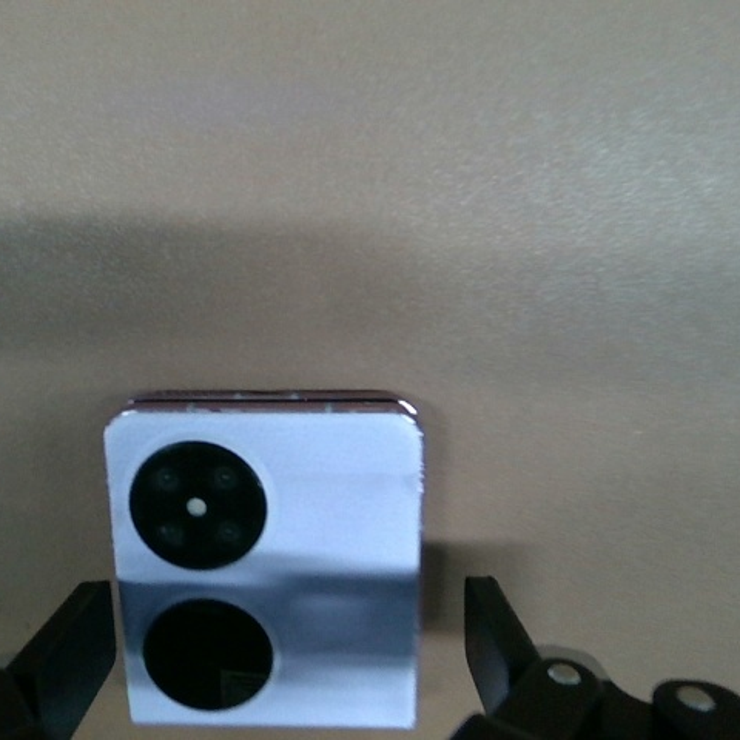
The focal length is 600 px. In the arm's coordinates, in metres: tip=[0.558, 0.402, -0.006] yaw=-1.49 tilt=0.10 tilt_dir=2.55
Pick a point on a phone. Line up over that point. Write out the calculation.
Phone: at (267, 563)
Where the gripper would land: (289, 589)
Offset right in the picture ≈ -0.001 m
Offset up in the picture ≈ 0.022 m
Picture right, in the arm's axes = (cos(yaw), sin(yaw)) = (cos(-1.49), sin(-1.49)) = (0.081, -0.997)
Picture up, in the arm's axes = (-sin(yaw), cos(yaw)) = (0.997, 0.081)
Move = offset right · picture right + offset up · picture up = -0.001 · (0.081, -0.997) + 0.022 · (0.997, 0.081) = (0.022, 0.003) m
Goal = tip + move = (0.558, 0.402) + (0.022, 0.003) = (0.580, 0.405) m
Distance to move = √(0.022² + 0.003²) = 0.022 m
Lined up to begin with (within 0.02 m)? 0.022 ≥ 0.02, so no
